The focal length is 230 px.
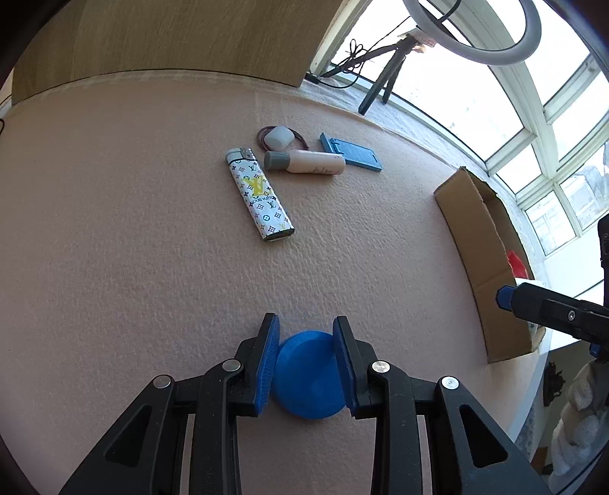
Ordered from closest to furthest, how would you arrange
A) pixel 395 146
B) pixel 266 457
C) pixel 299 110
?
pixel 266 457
pixel 299 110
pixel 395 146

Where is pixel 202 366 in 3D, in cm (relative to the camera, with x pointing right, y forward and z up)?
(-5.2, 10.1, -5.3)

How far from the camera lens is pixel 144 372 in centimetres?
8.6

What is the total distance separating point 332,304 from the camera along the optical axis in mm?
148

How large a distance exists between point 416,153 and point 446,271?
24.0 centimetres

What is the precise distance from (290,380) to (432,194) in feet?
1.03

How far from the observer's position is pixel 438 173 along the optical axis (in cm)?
35.5

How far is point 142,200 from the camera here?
122 millimetres

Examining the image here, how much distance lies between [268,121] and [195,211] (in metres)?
0.14

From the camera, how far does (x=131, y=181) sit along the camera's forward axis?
0.403 feet

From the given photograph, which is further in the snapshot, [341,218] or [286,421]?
[341,218]

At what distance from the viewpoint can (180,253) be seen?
0.396 feet

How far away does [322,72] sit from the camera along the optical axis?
0.35 meters

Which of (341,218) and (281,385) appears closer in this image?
(281,385)

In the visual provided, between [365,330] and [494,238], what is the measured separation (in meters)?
0.20

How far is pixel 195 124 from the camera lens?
0.17 meters

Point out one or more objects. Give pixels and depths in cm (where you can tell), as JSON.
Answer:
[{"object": "hair band", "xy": [277, 137]}, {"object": "blue round disc", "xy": [308, 375], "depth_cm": 10.4}, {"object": "patterned lighter", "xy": [260, 194], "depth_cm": 14.9}, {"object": "blue phone stand", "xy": [350, 151], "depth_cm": 23.7}, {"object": "grey cap", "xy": [276, 161], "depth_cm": 16.9}]

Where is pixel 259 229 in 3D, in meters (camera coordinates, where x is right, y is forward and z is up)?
(-0.029, 0.143, 0.019)
